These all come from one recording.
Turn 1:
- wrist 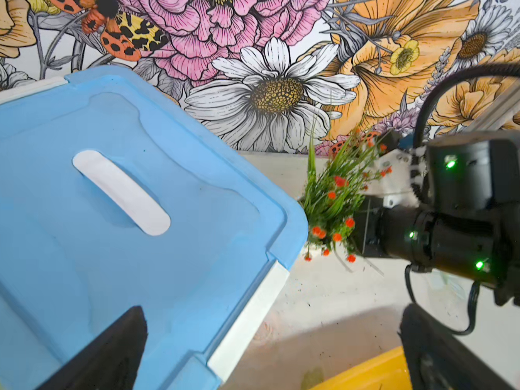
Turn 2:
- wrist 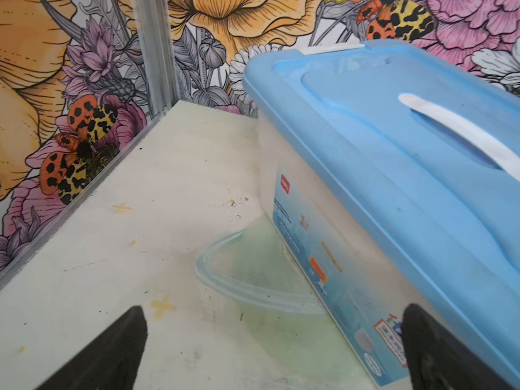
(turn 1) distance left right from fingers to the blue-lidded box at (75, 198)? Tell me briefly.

17.6 cm left, more or less.

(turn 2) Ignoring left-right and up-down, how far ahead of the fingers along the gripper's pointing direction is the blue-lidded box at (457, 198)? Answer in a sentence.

I'd say 6.7 cm.

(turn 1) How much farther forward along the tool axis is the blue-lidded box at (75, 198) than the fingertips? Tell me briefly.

About 13.2 cm along the axis.

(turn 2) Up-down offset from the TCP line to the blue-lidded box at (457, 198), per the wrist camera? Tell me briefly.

Around 0.7 cm up, I think.

